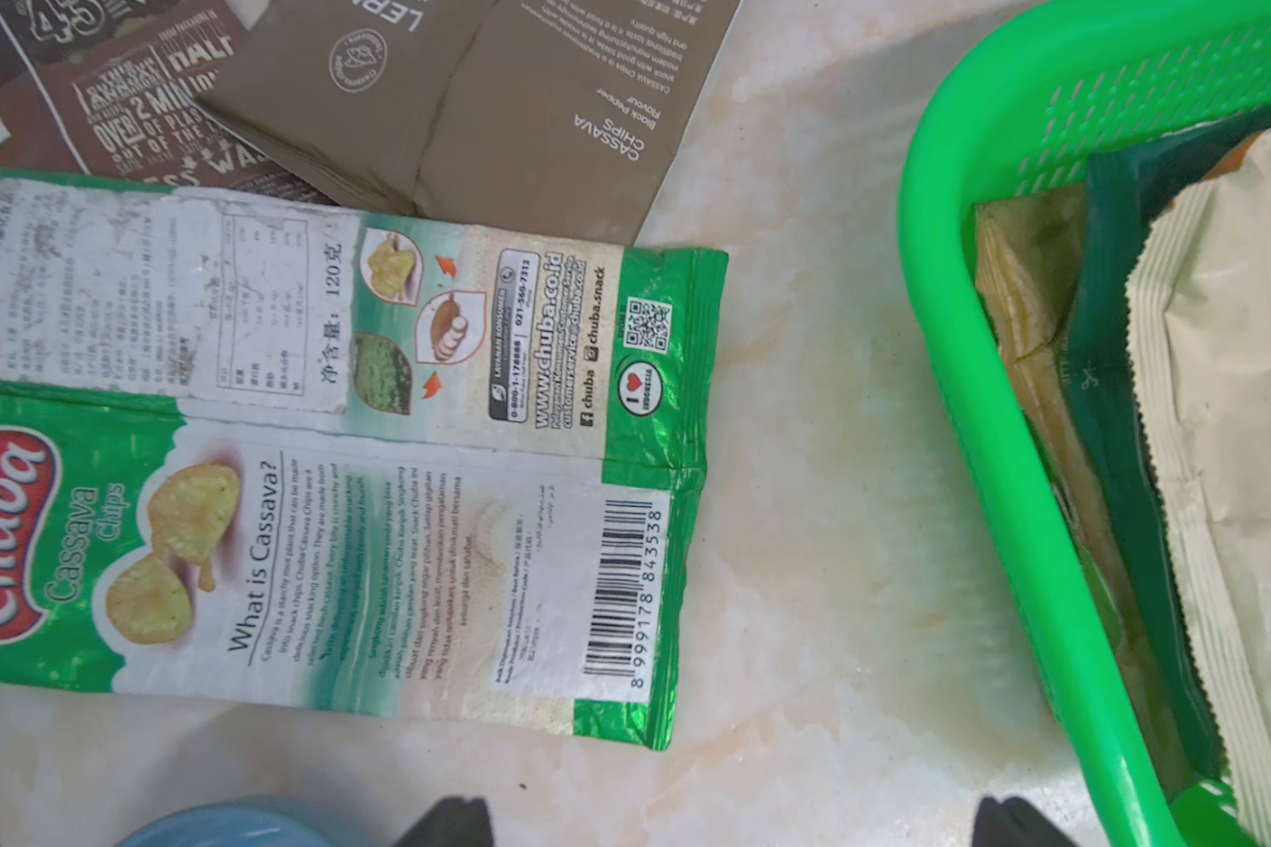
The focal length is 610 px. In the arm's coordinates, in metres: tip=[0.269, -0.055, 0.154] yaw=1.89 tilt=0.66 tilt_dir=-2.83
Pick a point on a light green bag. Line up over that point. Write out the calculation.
Light green bag: pixel (299, 459)
Spot straight below the gripper: (710, 680)
Error right in the picture ≈ -0.160 m
Error up in the picture ≈ 0.079 m
Picture right, in the arm's axes = (cos(yaw), sin(yaw)) = (cos(1.89), sin(1.89)) = (-0.314, 0.949)
Picture up, in the arm's axes = (-sin(yaw), cos(yaw)) = (-0.949, -0.314)
Move = error right * picture right + error up * picture up = -0.160 * (-0.314, 0.949) + 0.079 * (-0.949, -0.314) = (-0.025, -0.177) m
Goal = tip + move = (0.269, -0.055) + (-0.025, -0.177) = (0.244, -0.232) m
Distance to move = sqrt((-0.025)^2 + (-0.177)^2) = 0.179 m
Lined up already (within 0.02 m)? 0.179 >= 0.02, so no
